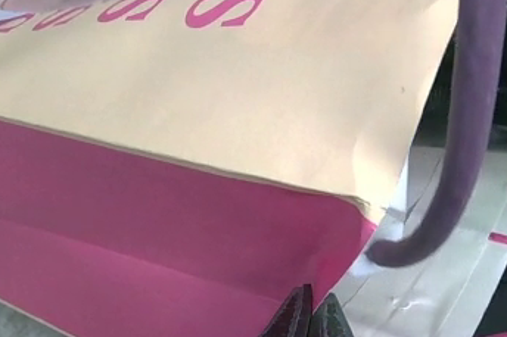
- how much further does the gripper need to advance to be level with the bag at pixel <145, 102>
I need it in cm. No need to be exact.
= 3
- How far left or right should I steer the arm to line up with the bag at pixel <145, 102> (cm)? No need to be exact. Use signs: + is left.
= 4
